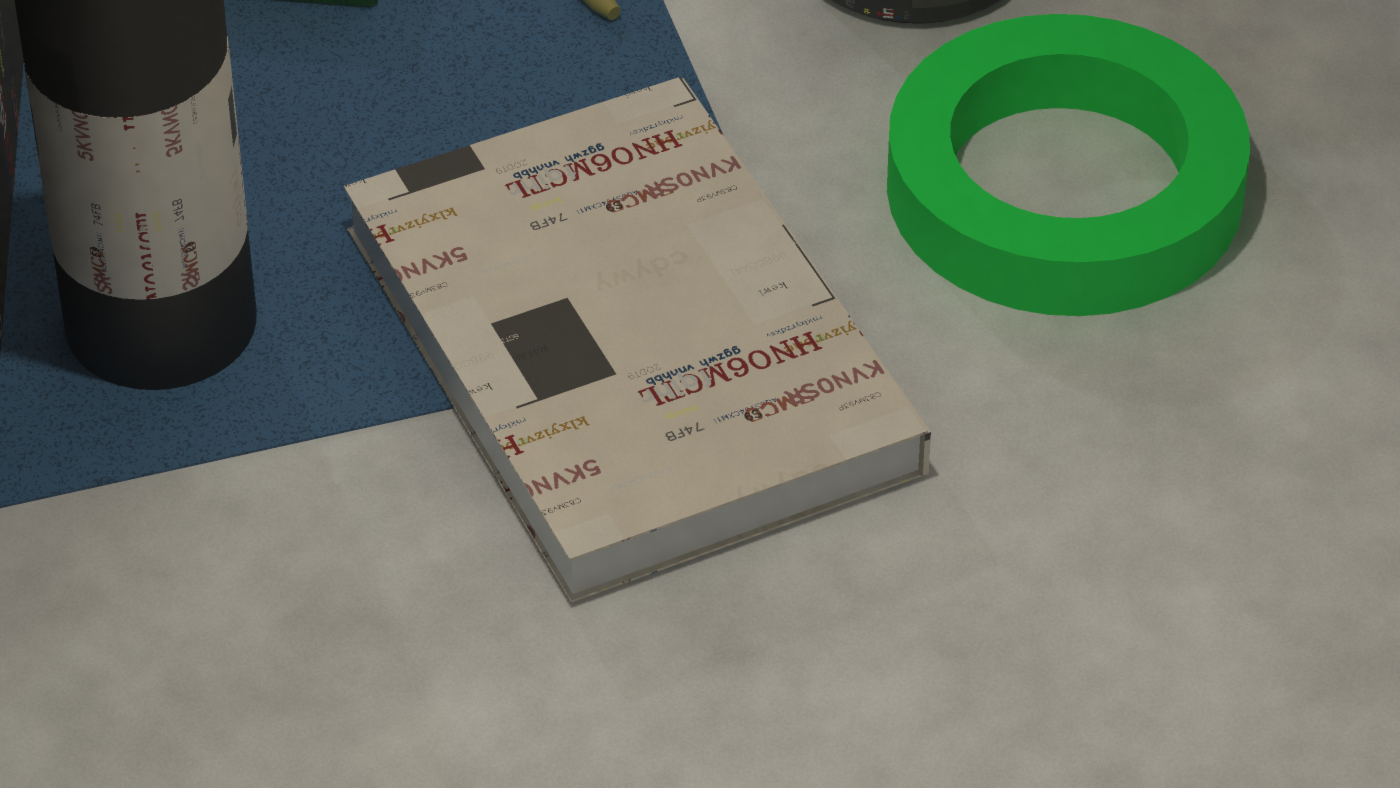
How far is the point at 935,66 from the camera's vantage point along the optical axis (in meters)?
1.427

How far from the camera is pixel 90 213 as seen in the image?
1308 millimetres

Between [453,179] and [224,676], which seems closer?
[224,676]

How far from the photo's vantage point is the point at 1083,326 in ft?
4.527

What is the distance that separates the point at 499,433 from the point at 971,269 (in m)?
0.166

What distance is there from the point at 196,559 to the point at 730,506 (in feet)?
0.526

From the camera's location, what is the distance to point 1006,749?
1264 millimetres

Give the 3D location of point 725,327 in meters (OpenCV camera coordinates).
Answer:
(0.008, -0.020, 1.351)

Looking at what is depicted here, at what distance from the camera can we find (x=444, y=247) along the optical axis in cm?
137.5

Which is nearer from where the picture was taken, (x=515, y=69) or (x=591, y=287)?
(x=591, y=287)

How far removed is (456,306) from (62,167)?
0.133 metres

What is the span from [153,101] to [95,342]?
0.107 m

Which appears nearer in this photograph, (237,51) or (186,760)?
(186,760)

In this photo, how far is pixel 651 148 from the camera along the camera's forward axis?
4.610 feet

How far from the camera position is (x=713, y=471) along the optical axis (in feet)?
4.297

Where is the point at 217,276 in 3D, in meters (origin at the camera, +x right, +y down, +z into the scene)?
(-0.147, -0.036, 1.338)

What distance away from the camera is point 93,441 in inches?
52.96
